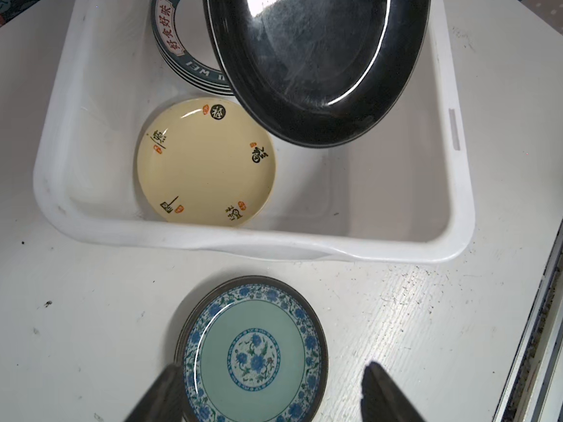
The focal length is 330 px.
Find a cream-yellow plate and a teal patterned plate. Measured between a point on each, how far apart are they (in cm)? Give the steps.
Cream-yellow plate: at (204, 159), depth ≈ 37.4 cm
Teal patterned plate: at (252, 352), depth ≈ 33.3 cm
Offset in the image plane ≈ 19.7 cm
Depth offset = 37.4 - 33.3 = 4.1 cm
Total distance = √(offset in the image plane² + depth offset²) = √(19.7² + 4.1²) = 20.1 cm
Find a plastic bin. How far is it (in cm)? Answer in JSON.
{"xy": [413, 191], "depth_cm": 30.2}
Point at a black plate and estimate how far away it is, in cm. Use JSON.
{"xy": [317, 33], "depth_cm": 19.0}
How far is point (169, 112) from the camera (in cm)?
36.7
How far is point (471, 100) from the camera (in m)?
0.488
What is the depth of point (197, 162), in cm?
37.1
